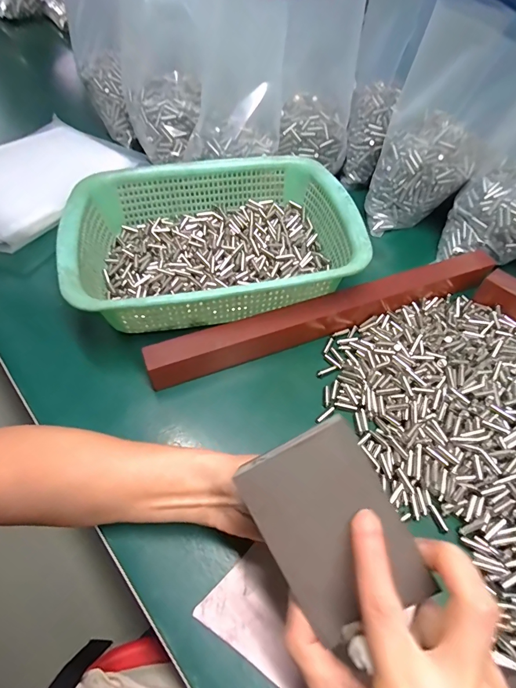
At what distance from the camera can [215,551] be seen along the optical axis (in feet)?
0.891

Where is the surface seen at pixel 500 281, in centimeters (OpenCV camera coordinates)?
(26.9, -7.0, 40.6)

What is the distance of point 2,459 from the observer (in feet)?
0.828

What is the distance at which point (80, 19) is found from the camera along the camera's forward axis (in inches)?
20.23

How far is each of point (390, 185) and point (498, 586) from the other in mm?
433

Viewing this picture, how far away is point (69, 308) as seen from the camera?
0.403m

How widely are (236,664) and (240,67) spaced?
1.821 ft

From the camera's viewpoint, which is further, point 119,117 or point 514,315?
point 119,117

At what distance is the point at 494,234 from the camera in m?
0.421

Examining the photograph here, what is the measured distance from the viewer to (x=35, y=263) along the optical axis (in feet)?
1.420

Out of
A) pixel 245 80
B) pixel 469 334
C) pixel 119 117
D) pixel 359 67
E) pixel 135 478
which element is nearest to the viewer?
pixel 135 478

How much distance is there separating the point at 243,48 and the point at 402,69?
18.9cm

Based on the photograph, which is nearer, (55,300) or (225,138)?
(55,300)

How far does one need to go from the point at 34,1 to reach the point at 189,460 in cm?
117.2

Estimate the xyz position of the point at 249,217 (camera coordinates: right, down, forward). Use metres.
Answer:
(-0.012, -0.163, 0.472)

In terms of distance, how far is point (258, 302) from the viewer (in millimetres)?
362

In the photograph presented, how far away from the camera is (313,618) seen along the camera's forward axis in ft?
0.624

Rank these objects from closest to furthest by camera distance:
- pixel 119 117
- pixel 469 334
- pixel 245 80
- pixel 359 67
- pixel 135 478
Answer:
1. pixel 135 478
2. pixel 469 334
3. pixel 245 80
4. pixel 359 67
5. pixel 119 117

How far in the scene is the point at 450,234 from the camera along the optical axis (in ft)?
1.513

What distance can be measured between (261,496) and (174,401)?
0.564 ft

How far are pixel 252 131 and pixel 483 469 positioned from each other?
46.9 cm

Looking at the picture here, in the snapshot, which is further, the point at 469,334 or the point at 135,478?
the point at 469,334

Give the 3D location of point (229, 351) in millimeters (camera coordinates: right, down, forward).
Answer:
(-27, 7, 346)
